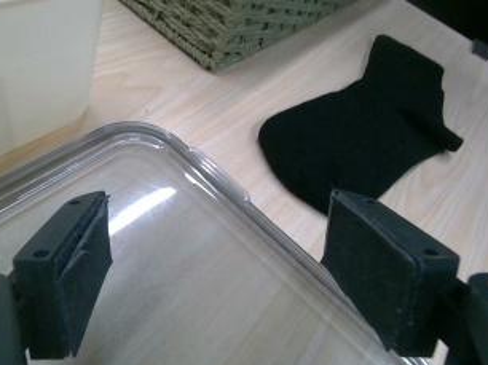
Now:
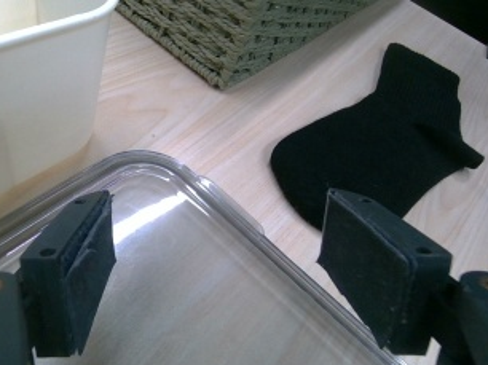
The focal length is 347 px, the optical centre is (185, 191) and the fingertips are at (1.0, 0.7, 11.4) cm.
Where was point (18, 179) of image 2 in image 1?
[17, 142]
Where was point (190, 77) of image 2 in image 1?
[183, 59]
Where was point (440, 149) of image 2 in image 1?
[423, 132]
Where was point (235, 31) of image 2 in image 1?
[225, 12]
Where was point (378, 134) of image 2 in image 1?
[364, 117]
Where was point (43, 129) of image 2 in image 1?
[42, 93]
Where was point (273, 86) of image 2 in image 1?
[263, 70]
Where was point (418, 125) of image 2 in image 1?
[402, 110]
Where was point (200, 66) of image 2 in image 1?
[192, 48]
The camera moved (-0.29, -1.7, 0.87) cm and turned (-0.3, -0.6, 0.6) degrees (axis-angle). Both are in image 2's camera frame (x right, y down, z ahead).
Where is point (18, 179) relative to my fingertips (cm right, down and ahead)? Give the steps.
Match in image 1: (17, 142)
Lens distortion: small
Without the rotation = (17, 142) rotated by (0.3, 0.6, -0.6) degrees = (21, 142)
Disparity in y = 142 - 179 = -37 px
Pixels from centre = 142 - 191 = -49 px
Depth = (focal length × move down - pixels from centre × move ahead) / disparity = (347 × (-1.7) - (-49) × 0.87) / (-37) = (-589.9 - (-42.63)) / (-37) = -547.27 / (-37) = 14.8 cm
Right of the camera = (x - centre x) × depth / focal length = (18 - 185) × 14.8 / 347 = -7.1 cm
Down from the camera = (y - centre y) × depth / focal length = (179 - 191) × 14.8 / 347 = -0.5 cm
Offset = (right, down, depth) - fingertips = (-7.1, -0.5, 14.8) - (1.0, 0.7, 11.4) = (-8.1, -1.2, 3.4) cm
Between the fingers? no
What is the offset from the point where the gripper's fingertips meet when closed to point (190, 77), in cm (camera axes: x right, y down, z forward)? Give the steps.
Match in image 1: (183, 59)
Lens distortion: small
Without the rotation = (183, 59) rotated by (0.3, 0.6, -0.6) degrees = (185, 57)
Disparity in y = 57 - 77 = -20 px
Pixels from centre = 57 - 191 = -134 px
Depth = (focal length × move down - pixels from centre × move ahead) / disparity = (347 × (-1.7) - (-134) × 0.87) / (-20) = (-589.9 - (-116.58)) / (-20) = -473.32 / (-20) = 23.7 cm
Right of the camera = (x - centre x) × depth / focal length = (190 - 185) × 23.7 / 347 = 0.3 cm
Down from the camera = (y - centre y) × depth / focal length = (77 - 191) × 23.7 / 347 = -7.8 cm
Offset = (right, down, depth) - fingertips = (0.3, -7.8, 23.7) - (1.0, 0.7, 11.4) = (-0.7, -8.5, 12.3) cm
Between the fingers? no
